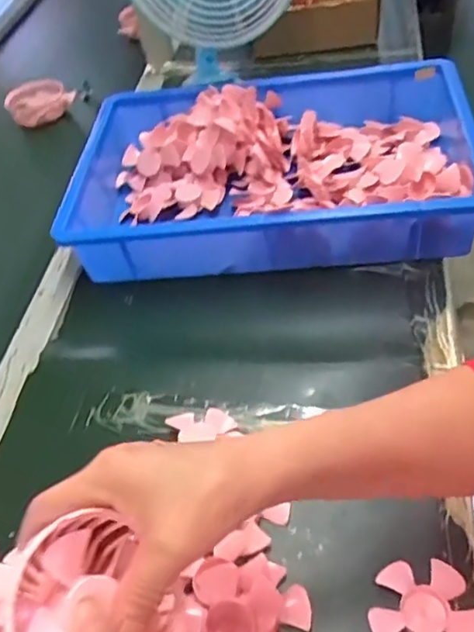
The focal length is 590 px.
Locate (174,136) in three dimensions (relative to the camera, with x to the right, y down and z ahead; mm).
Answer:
(-73, -211, 714)

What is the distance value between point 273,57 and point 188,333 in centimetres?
55.9

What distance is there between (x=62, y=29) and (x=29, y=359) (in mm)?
1005

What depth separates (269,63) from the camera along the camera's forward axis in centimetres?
94.1

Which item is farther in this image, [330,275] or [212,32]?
[212,32]

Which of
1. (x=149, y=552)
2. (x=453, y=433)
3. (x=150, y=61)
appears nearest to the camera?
(x=149, y=552)

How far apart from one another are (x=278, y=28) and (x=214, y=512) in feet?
2.627

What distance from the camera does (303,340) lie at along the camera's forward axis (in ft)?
1.809

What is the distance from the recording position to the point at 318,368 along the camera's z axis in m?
0.526

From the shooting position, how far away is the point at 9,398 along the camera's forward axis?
0.551 metres

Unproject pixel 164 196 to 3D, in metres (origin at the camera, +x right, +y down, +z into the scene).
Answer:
(-0.082, -0.135, 0.685)

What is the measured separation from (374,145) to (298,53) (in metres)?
0.295

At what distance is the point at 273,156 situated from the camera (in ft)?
2.243

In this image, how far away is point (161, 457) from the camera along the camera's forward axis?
0.943 feet

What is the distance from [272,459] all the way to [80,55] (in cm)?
130.5

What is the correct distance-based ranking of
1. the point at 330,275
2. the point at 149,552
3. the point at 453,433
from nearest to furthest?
the point at 149,552, the point at 453,433, the point at 330,275

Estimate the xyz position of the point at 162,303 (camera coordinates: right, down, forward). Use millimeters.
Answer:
(-76, -12, 615)

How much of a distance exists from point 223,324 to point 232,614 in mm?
275

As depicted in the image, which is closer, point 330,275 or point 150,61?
point 330,275

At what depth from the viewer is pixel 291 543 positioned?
16.70 inches

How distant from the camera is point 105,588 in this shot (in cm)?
27.2

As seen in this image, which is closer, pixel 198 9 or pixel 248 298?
pixel 248 298

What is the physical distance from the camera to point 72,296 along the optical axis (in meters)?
0.632
